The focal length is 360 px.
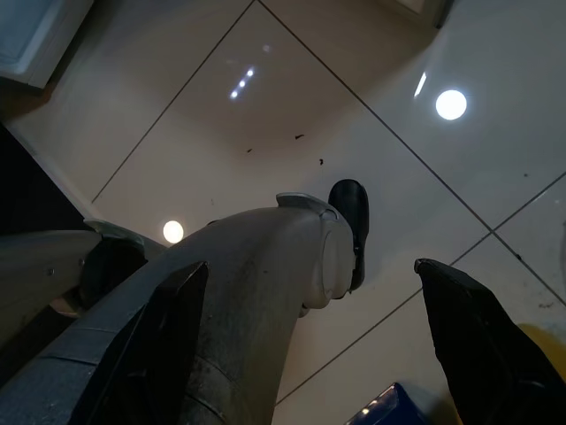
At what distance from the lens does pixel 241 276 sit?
15.2 centimetres

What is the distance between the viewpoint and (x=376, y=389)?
2.070 feet

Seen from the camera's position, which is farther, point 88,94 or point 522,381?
point 88,94

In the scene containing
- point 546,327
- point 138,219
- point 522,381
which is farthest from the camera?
point 138,219

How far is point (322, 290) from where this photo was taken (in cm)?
32.1

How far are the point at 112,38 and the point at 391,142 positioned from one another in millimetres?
609

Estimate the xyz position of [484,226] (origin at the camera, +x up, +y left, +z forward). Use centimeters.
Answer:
(-3.3, -32.0, 57.5)

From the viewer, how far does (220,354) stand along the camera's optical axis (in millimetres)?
115

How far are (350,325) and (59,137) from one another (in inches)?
28.91

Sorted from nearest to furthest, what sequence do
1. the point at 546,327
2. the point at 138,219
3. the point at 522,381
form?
the point at 522,381 → the point at 546,327 → the point at 138,219

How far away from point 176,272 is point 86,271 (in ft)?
1.071

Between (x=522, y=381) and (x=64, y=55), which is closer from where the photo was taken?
(x=522, y=381)

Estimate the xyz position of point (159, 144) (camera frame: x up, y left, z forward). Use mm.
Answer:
(123, 255, 718)

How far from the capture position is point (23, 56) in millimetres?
693

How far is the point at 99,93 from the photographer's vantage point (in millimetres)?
758

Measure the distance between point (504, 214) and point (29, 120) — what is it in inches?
38.70

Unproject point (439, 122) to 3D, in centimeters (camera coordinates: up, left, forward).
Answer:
(13.6, -25.2, 58.3)

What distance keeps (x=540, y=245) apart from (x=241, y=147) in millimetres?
522

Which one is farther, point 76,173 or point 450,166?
point 76,173

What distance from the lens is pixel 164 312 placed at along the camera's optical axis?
0.084 m

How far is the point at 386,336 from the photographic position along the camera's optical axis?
0.623 m

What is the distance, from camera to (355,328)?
24.95 inches

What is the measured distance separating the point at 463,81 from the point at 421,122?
89 mm
